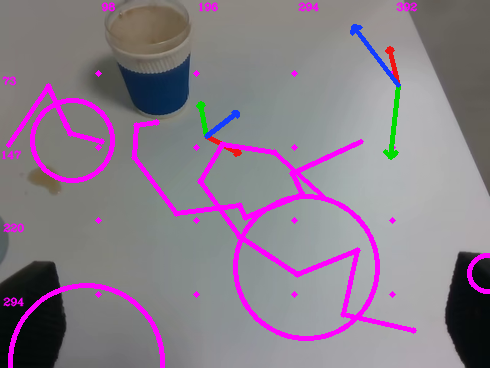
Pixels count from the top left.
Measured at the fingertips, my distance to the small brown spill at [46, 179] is 343 millimeters.
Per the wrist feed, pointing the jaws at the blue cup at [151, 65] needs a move up.
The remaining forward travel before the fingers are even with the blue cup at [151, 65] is 312 millimeters.
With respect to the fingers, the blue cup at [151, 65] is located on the left.
